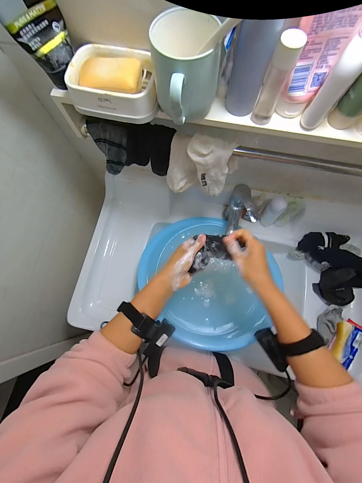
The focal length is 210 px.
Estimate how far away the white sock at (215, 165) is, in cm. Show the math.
Opposite edges: (212, 137), (212, 196)
Real span ≈ 11.7 cm
Span in the image = 196 - 137 = 59 px
Depth = focal length × real span / span in the image = 210 × 11.7 / 59 = 41.6 cm
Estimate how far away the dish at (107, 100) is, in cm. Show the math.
Opposite edges: (64, 82), (154, 82)
Real span ≈ 12.9 cm
Span in the image = 154 - 64 = 90 px
Depth = focal length × real span / span in the image = 210 × 12.9 / 90 = 30.1 cm
